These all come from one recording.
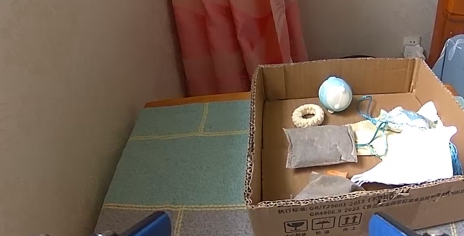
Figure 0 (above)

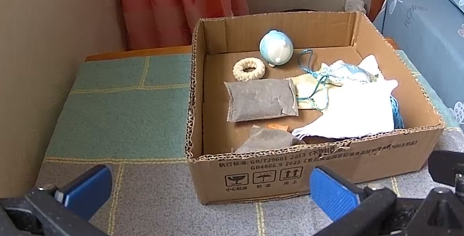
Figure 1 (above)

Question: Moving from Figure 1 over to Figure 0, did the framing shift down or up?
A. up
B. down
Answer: A.

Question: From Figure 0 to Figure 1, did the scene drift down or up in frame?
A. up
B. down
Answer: A.

